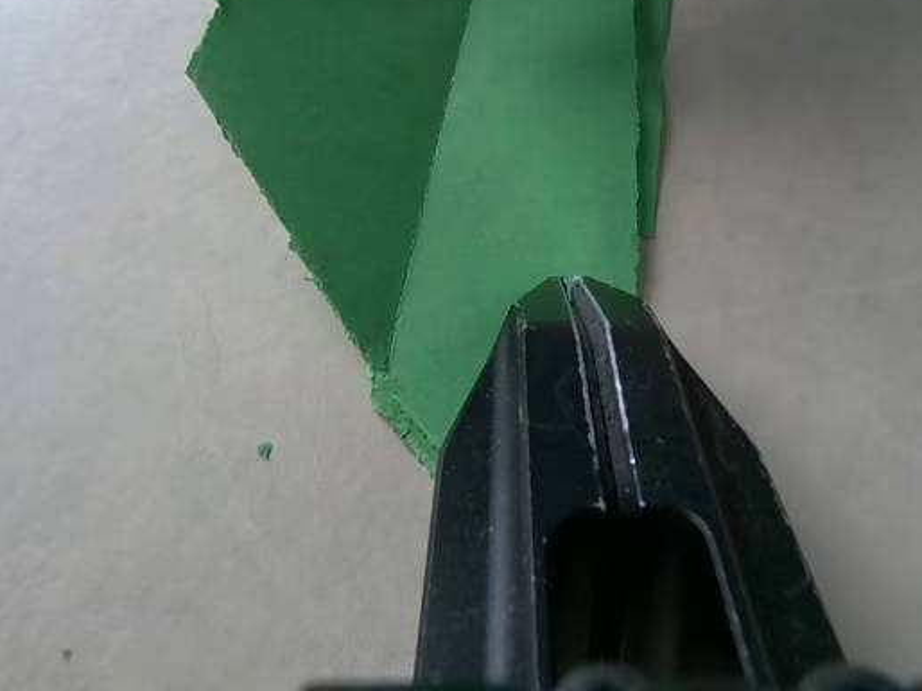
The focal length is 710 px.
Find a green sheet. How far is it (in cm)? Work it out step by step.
Pixel: (440, 112)
Edge pixels: (192, 59), (635, 241)
Size in pixels = √((635 - 192)² + (241 - 59)²) = 479 px
Real size ≈ 7.6 cm
Distance = focal length × real size / size in pixels = 710 × 7.6 / 479 = 11.3 cm
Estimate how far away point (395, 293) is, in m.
0.11
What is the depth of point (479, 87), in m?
0.13
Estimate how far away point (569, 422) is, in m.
0.06
